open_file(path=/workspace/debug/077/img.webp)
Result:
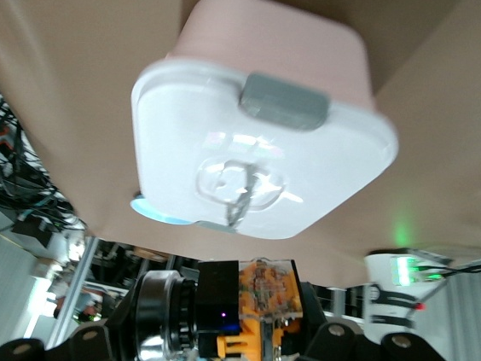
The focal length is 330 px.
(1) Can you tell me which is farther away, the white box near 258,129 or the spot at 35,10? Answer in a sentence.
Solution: Of the white box near 258,129 and the spot at 35,10, the more distant from the viewpoint is the spot at 35,10.
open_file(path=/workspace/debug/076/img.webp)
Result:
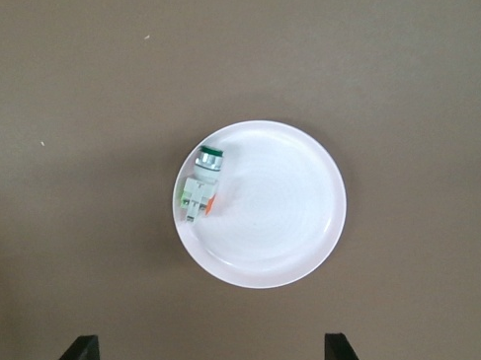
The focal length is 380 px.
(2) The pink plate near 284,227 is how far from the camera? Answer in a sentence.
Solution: Measured from the camera, the pink plate near 284,227 is 16.7 inches away.
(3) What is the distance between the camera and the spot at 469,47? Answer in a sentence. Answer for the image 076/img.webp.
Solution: The image puts the spot at 469,47 at a depth of 15.1 inches.
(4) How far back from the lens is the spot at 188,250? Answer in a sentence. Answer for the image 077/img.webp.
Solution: Relative to the camera, the spot at 188,250 sits at a depth of 55.2 inches.
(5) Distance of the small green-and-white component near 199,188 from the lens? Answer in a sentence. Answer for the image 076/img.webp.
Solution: The z-distance from the camera to the small green-and-white component near 199,188 is 15.3 inches.
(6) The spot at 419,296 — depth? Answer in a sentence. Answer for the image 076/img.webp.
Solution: The spot at 419,296 appears at a camera distance of 16.9 inches.
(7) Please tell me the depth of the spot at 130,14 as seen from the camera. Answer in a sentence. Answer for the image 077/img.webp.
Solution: The depth of the spot at 130,14 is 14.9 inches.
